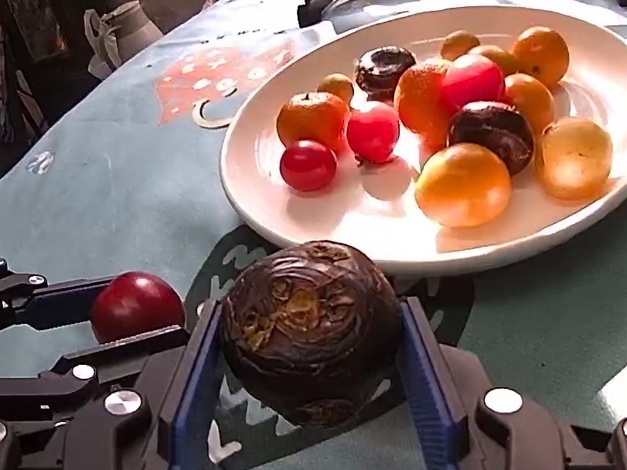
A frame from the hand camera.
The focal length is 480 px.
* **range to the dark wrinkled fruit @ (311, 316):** 11 centimeters.
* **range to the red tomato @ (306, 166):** 25 centimeters.
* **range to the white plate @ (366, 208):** 24 centimeters.
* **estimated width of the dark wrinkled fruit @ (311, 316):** 4 centimeters.
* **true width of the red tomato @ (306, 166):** 3 centimeters.
